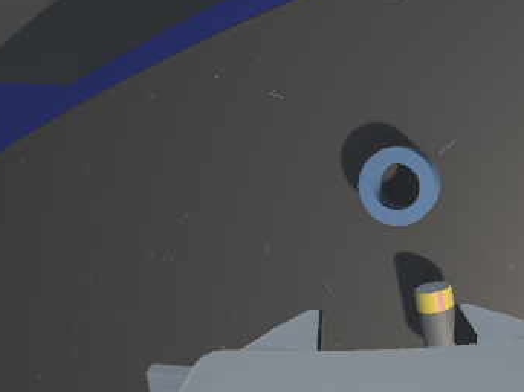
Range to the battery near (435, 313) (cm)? Approximately 30.9 cm
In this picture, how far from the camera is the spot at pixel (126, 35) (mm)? Approximately 1233 mm
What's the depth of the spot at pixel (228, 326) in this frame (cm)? Approximately 43.0 cm
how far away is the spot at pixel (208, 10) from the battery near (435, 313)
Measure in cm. Approximately 107.5 cm
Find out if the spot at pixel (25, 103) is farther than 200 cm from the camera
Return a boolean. False
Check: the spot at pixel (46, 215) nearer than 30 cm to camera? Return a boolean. False
